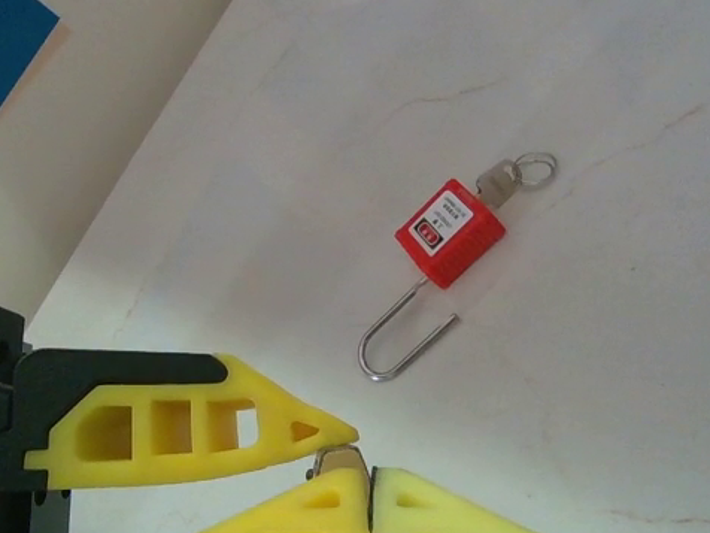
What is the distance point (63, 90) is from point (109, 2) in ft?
0.397

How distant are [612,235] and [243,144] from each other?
0.356 metres

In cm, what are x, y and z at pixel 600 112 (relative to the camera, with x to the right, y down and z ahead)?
(12.6, -7.9, 30.0)

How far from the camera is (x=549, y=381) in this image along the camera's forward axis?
0.808ft

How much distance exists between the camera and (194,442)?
116 mm

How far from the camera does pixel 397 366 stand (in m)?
0.298

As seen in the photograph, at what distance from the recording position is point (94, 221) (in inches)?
26.33

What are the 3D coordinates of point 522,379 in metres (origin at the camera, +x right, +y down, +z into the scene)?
(0.074, 0.050, 0.254)

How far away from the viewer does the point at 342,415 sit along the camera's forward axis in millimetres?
307

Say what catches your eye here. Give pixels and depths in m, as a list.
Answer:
- red padlock [451, 233]: 0.295 m
- pale table [665, 324]: 0.228 m

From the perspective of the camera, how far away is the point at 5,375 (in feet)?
0.451

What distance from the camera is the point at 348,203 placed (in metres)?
0.394

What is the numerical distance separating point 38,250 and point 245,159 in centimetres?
32.8

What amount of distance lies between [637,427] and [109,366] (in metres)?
0.190

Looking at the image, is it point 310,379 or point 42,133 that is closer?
point 310,379

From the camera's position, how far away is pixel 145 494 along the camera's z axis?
377 mm

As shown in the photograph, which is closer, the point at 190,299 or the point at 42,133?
the point at 190,299

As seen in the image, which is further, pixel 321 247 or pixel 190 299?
pixel 190 299
